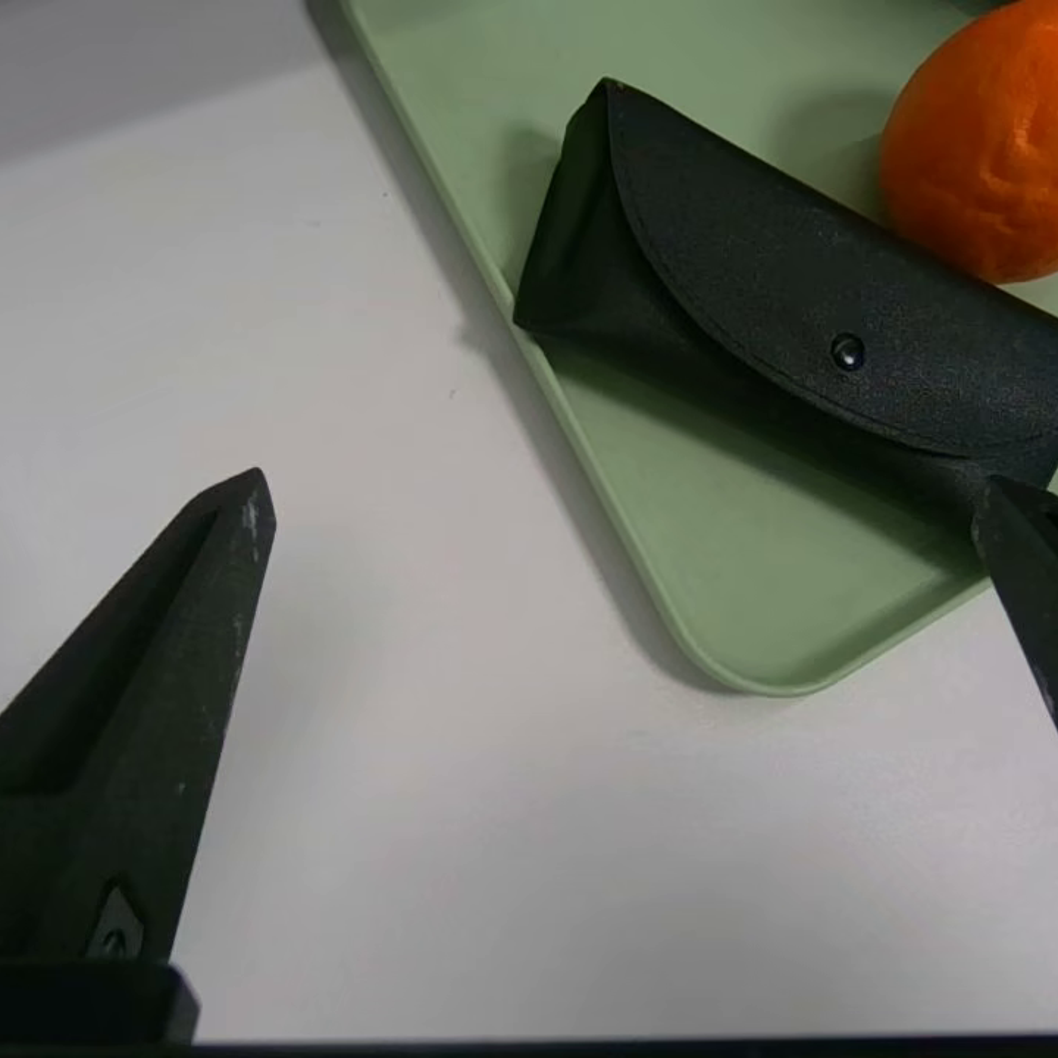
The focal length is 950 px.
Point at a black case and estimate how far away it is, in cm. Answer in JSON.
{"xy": [714, 281], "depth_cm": 24.1}
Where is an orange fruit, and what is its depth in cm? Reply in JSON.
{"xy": [1029, 137], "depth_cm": 24.3}
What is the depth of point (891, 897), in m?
0.262
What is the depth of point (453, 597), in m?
0.252
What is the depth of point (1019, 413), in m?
0.254
